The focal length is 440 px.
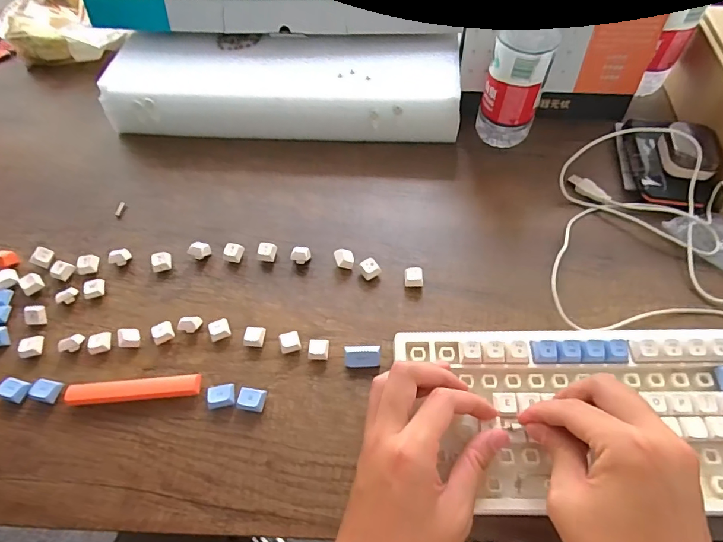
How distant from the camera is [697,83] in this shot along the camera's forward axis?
0.52m

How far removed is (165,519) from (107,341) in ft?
0.56

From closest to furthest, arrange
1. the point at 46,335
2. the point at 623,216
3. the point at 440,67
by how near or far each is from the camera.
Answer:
the point at 46,335 < the point at 623,216 < the point at 440,67

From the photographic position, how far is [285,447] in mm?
365

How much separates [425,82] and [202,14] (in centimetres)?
30.9

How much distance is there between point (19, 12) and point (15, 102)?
137mm

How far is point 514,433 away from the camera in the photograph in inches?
13.31

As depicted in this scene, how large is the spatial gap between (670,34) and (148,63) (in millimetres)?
643

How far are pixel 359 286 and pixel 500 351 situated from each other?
0.15 meters

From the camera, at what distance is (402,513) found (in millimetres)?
279

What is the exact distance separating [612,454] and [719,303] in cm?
26.8

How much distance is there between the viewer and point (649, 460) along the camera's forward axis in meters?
0.24

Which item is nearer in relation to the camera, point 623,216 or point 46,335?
point 46,335

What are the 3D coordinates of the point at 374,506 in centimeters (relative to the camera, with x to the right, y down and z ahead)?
(0.9, 15.2, 28.3)

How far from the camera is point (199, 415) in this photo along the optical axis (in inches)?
15.22

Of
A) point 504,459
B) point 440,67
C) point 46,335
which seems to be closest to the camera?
point 504,459

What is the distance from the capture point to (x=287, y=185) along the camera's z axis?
529mm

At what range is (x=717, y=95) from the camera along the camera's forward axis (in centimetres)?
48.3

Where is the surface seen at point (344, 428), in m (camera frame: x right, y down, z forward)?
(-0.014, 0.132, 0.369)

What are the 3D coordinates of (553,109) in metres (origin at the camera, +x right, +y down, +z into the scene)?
(0.251, -0.211, 0.575)

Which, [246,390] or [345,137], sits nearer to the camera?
[246,390]

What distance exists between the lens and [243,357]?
1.340 feet

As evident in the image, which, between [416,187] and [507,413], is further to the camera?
[416,187]
